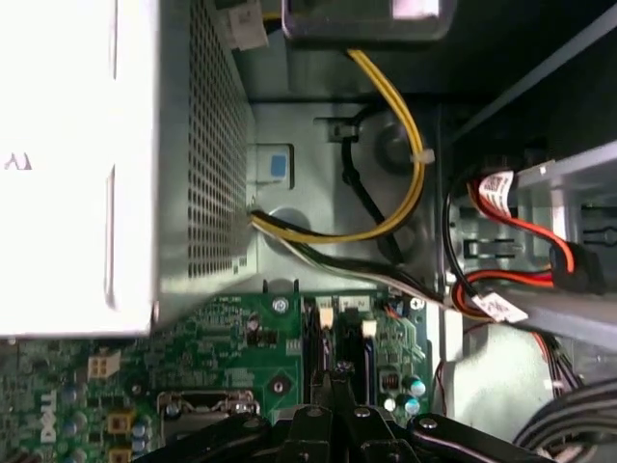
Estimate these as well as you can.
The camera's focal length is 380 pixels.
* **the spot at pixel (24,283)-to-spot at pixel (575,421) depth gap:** 9 cm.
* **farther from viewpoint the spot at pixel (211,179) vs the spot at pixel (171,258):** The spot at pixel (211,179).
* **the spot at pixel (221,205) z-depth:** 12 cm.
